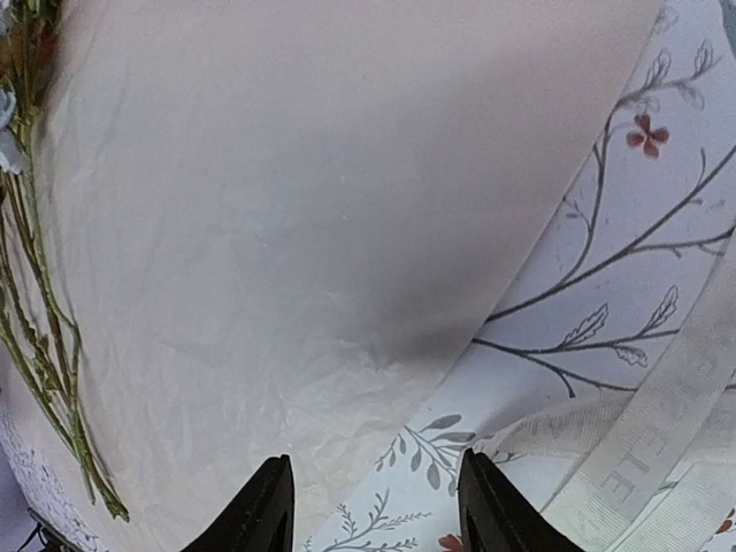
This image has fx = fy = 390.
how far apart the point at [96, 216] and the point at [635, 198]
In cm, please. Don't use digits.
twenty-five centimetres

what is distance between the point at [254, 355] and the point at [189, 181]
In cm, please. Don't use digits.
eight centimetres

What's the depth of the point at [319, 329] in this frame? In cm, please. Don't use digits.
thirteen centimetres

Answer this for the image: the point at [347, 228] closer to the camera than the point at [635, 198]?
no

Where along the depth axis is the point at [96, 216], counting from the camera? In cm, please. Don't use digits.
nineteen centimetres

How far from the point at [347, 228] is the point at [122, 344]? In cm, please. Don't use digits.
sixteen centimetres

